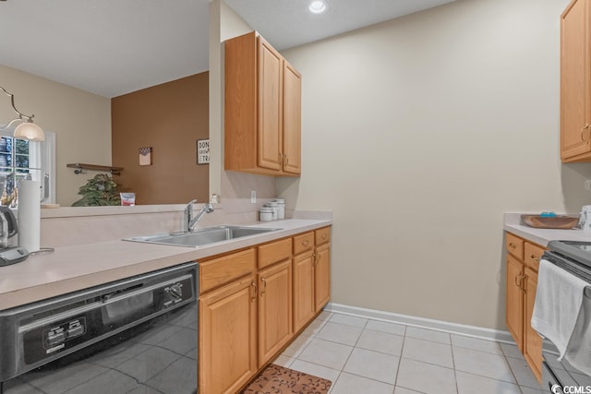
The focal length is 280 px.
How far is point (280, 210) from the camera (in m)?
2.875
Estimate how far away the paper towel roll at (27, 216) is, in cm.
109.0
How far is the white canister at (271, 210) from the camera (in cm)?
278.9
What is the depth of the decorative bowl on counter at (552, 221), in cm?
187.4
